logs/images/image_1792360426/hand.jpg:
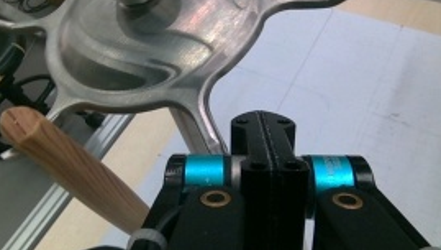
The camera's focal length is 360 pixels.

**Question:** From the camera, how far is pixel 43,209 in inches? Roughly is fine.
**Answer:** 48 inches

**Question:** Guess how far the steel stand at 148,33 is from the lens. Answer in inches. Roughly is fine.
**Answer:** 5 inches

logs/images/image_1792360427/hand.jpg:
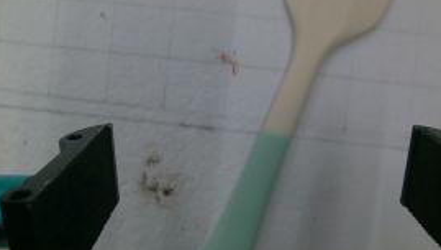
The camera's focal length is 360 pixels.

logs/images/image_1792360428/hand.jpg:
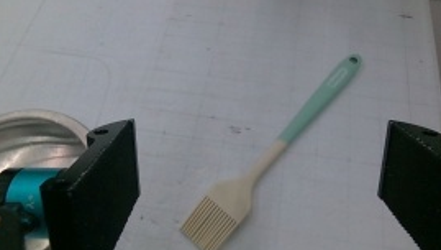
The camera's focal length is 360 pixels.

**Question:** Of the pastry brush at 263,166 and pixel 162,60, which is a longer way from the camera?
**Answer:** pixel 162,60

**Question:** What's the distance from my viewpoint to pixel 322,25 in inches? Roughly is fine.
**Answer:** 13 inches

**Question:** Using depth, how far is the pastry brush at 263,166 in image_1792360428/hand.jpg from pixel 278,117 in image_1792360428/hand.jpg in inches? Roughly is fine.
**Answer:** 2 inches

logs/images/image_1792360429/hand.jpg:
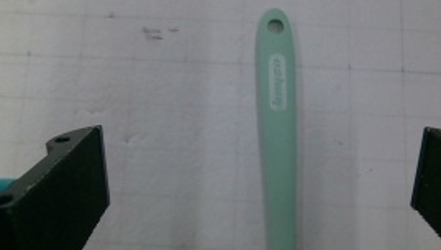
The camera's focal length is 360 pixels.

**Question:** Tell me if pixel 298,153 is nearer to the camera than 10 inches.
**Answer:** yes

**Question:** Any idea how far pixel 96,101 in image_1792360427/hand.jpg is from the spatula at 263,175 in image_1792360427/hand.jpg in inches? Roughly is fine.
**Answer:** 3 inches

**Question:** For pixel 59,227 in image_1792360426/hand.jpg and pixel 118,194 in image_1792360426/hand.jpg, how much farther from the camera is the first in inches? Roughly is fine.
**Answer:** 14 inches

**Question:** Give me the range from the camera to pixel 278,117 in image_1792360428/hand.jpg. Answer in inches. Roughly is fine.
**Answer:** 11 inches

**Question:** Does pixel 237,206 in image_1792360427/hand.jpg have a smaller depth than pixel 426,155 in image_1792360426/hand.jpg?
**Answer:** yes

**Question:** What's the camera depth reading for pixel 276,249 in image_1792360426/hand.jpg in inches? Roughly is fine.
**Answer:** 4 inches

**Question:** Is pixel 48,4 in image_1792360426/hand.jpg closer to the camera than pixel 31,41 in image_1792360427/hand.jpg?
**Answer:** no

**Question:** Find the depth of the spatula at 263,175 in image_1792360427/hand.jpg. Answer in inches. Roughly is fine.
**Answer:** 6 inches

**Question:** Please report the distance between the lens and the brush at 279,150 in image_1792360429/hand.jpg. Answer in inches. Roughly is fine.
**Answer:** 6 inches

